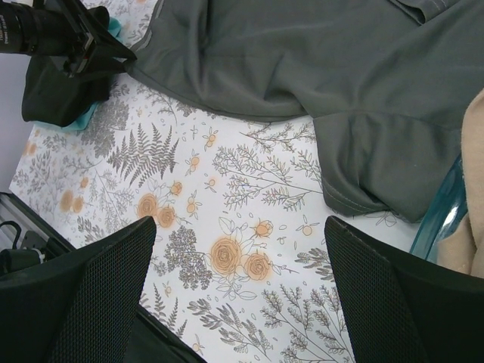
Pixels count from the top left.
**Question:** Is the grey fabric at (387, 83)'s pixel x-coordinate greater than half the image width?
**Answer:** yes

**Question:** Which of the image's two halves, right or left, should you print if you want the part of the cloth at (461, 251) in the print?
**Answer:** right

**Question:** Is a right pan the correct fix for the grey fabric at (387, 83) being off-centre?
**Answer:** yes

